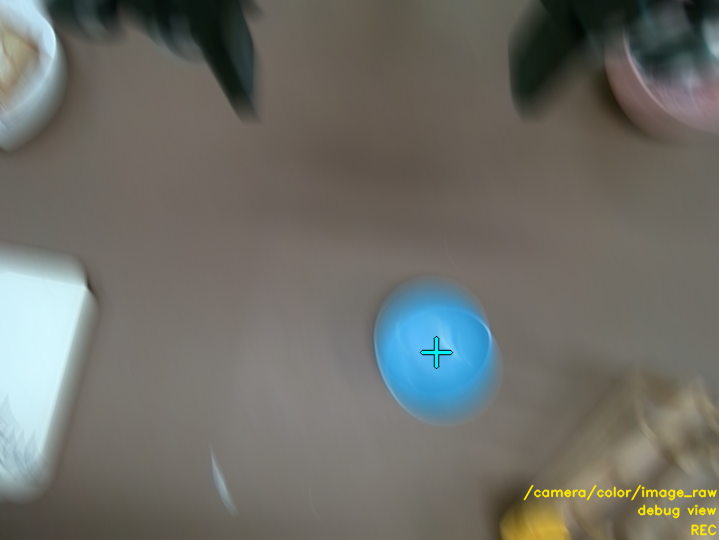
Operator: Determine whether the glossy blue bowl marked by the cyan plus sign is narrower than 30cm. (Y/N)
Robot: Y
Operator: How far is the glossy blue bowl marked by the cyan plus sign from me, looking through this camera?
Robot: Approx. 53cm
